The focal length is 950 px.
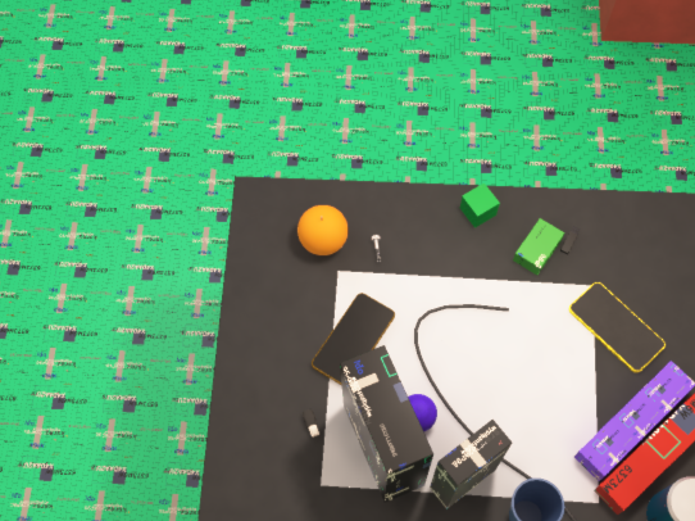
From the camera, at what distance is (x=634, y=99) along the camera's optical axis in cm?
244.6

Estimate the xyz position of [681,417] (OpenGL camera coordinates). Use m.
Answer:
(0.483, -0.227, -1.354)

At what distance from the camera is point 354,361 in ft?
4.003

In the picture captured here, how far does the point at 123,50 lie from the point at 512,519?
68.78 inches

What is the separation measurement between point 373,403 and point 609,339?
44.4 centimetres

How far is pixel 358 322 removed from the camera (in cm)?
145.7

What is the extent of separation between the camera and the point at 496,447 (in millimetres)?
1202

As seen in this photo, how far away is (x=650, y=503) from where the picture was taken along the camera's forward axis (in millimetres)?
1323

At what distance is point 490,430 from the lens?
1.211m

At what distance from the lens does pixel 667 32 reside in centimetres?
247.1

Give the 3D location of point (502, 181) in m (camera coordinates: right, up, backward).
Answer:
(0.384, 0.196, -2.356)

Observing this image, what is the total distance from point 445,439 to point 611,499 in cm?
24.9

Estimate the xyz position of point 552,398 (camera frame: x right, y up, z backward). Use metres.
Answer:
(0.307, -0.207, -1.410)

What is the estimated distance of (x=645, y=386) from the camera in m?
1.375

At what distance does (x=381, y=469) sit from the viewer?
1.210m
